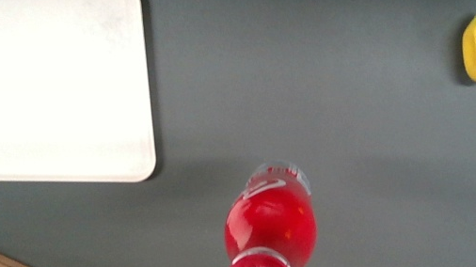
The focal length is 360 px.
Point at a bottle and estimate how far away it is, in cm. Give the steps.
Position in the image: (271, 224)
Endpoints: (226, 246), (312, 252)
Span in pixels = sqrt((312 - 226)^2 + (252 - 246)^2) = 86 px
Physical span ≈ 4.5 cm
Depth = focal length * physical span / span in pixels = 360 * 4.5 / 86 = 18.8 cm
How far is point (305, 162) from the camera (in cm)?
50.7
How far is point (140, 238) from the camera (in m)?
0.541
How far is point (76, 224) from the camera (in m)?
0.533
